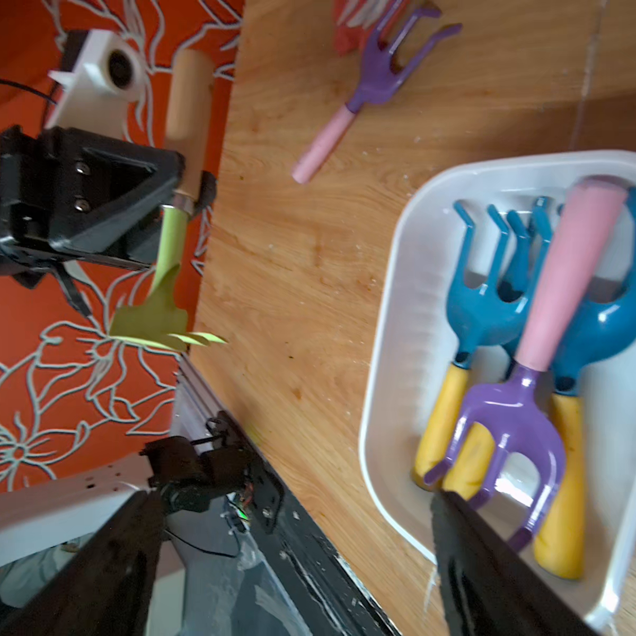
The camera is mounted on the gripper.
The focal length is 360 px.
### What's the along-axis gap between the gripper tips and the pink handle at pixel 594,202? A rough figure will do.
5 in

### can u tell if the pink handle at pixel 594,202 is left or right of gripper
right

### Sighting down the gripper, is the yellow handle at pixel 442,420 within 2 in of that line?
nope

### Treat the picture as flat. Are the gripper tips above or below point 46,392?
below

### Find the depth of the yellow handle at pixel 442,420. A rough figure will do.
11 in

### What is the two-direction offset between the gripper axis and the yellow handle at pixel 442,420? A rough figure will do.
right 4 in, down 4 in

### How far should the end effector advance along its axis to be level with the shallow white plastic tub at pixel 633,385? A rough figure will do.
4 in

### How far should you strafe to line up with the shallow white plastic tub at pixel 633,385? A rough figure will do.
right 8 in

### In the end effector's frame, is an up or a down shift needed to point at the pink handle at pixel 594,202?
up

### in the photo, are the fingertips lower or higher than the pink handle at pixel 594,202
lower

